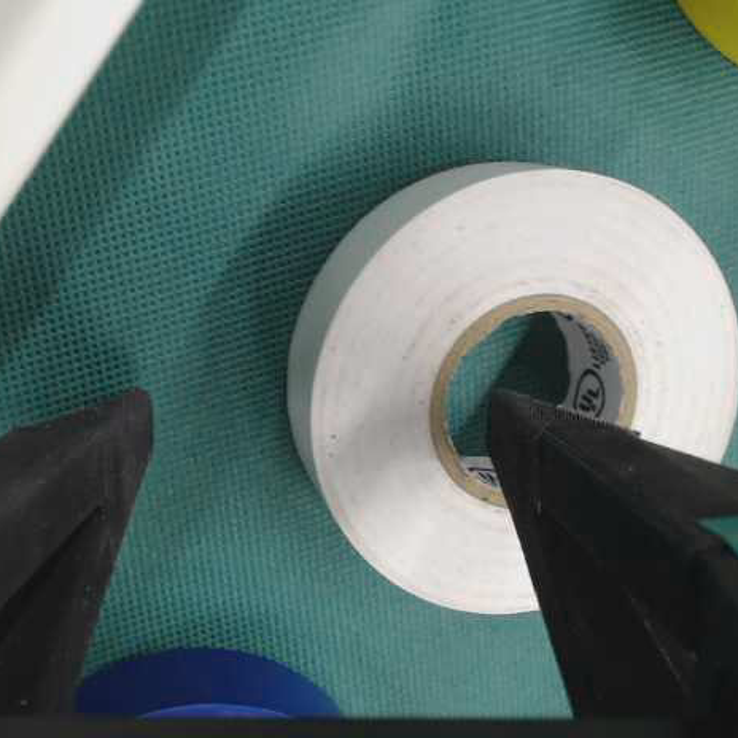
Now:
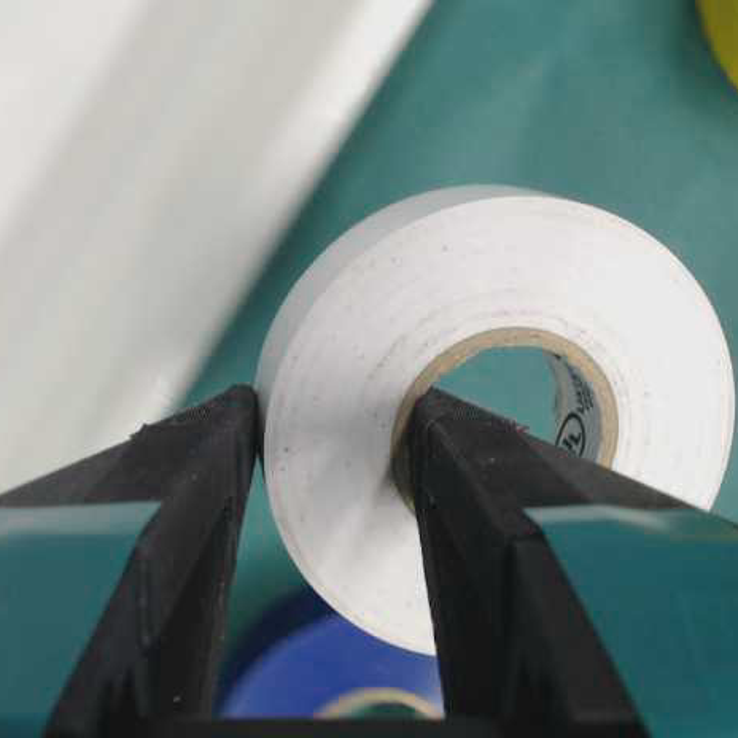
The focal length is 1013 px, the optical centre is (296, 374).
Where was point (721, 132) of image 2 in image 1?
[703, 69]
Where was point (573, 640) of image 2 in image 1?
on the gripper
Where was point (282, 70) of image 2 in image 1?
out of view
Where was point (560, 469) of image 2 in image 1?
on the gripper
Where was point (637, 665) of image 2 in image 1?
on the gripper
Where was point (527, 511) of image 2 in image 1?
on the gripper
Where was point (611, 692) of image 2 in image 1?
on the gripper
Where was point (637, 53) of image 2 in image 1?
out of view
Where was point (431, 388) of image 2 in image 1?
moved
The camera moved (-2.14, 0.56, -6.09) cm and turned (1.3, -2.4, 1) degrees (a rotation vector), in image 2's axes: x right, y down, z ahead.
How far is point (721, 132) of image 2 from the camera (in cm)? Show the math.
Same point in image 1: (703, 69)
Lens distortion: small
Corrected for the turn = (703, 69) rotated by (-1.3, 2.4, -1) degrees = (745, 81)
Disparity in y = 81 − 132 = -51 px
Pixels from centre = 81 − 374 = -293 px
Depth = (focal length × move down − pixels from centre × move ahead) / disparity = (1013 × 0.56 − (-293) × (-6.09)) / (-51) = (567.28 − 1784.37) / (-51) = -1217.09 / (-51) = 23.9 cm
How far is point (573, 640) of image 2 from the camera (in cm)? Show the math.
Same point in image 1: it moves with the camera, so can't triangulate
Depth ≈ 7.2 cm
